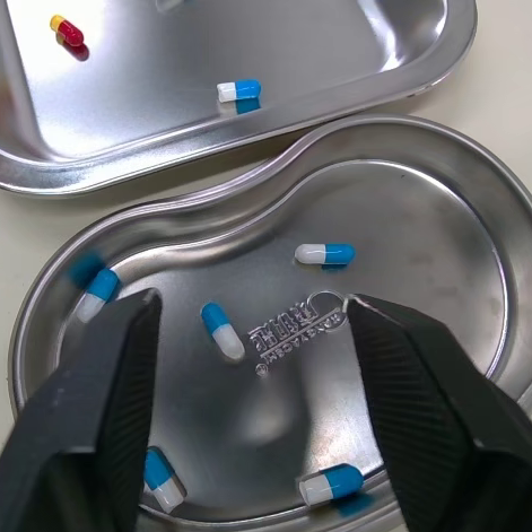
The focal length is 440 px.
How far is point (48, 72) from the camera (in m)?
0.192
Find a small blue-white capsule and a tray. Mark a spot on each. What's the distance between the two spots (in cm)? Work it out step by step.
Small blue-white capsule: at (218, 326), depth ≈ 15.2 cm
Tray: at (43, 119), depth ≈ 18.5 cm
Difference in the image plane ≈ 11.2 cm
Depth difference = 18.5 − 15.2 = 3.3 cm
Straight-line distance = √(difference in the image plane² + depth difference²) = √(11.2² + 3.3²) = 11.7 cm
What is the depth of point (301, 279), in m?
0.161
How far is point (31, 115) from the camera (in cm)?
18.6
